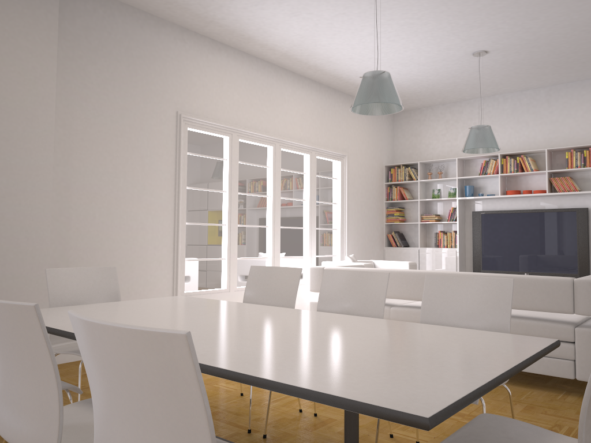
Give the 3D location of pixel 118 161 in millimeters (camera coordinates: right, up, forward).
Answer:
(-1751, 491, 5066)

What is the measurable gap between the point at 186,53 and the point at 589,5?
13.9ft

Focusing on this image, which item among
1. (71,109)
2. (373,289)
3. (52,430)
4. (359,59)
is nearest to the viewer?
(52,430)

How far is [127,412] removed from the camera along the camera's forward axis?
1.18 meters

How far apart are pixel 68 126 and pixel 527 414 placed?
437 cm

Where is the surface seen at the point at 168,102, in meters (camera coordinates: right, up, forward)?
(-1.38, 1.17, 5.56)

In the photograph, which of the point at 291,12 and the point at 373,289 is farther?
the point at 291,12

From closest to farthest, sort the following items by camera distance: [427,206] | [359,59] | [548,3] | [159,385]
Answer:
[159,385]
[548,3]
[359,59]
[427,206]

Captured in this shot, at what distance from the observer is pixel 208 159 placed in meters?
6.03

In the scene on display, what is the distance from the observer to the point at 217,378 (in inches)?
162

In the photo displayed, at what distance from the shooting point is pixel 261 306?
9.84 ft

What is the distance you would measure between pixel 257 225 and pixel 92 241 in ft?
7.54

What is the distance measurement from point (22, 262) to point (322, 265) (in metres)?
3.81

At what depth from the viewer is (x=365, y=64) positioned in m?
6.93

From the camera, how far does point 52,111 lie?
4.39m

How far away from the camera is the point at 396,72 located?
23.8 feet

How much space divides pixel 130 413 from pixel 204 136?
505 centimetres

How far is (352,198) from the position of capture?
8.32 m

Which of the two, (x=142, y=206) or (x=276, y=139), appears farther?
(x=276, y=139)

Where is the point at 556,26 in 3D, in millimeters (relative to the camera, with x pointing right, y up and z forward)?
(2890, 2037, 5663)

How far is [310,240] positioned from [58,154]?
12.4 feet

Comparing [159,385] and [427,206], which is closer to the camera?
[159,385]

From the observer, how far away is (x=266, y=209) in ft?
22.3
